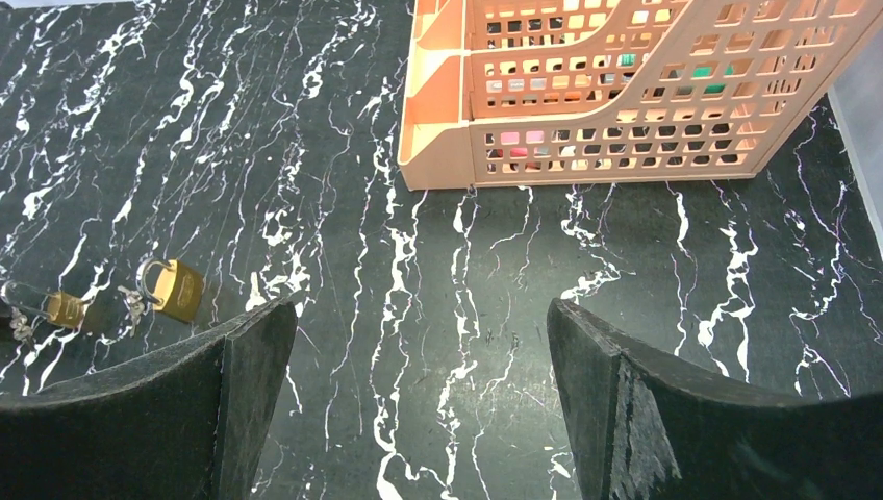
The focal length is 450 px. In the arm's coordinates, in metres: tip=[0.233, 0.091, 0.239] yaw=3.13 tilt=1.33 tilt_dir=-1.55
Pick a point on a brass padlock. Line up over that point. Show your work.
Brass padlock: pixel (176, 296)
Where the gripper would land: (478, 405)
Offset right in the picture ≈ -0.262 m
Offset up in the picture ≈ 0.097 m
Picture right, in the arm's axes = (cos(yaw), sin(yaw)) = (cos(3.13), sin(3.13)) = (-1.000, 0.012)
Picture up, in the arm's axes = (-sin(yaw), cos(yaw)) = (-0.012, -1.000)
Move = offset right * picture right + offset up * picture up = -0.262 * (-1.000, 0.012) + 0.097 * (-0.012, -1.000) = (0.261, -0.100) m
Target = tip + move = (0.233, 0.091) + (0.261, -0.100) = (0.494, -0.009) m
Length of the move = sqrt(0.261^2 + (-0.100)^2) = 0.280 m
Lined up before moving (within 0.02 m)? 0.280 >= 0.02, so no
